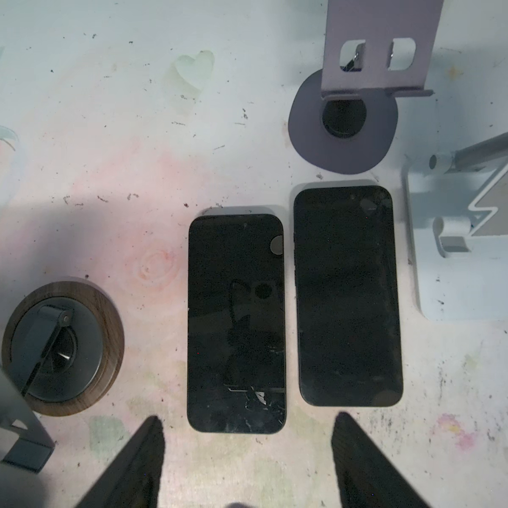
<question>Ignoring the half of the frame that the part of the white folding stand at pixel (487, 193) is missing from, which half remains to look at, right or left?
[A] right
[B] left</question>
<answer>A</answer>
<question>Say someone nudges the white folding stand at pixel (487, 193) straight toward the middle of the picture. Would it slide left or right?
[A] right
[B] left</question>
<answer>B</answer>
